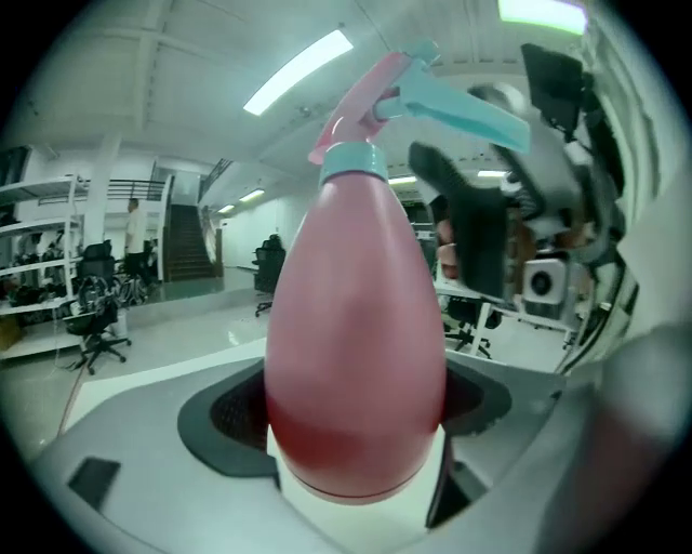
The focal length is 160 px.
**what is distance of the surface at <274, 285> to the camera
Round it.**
About 236 cm from the camera.

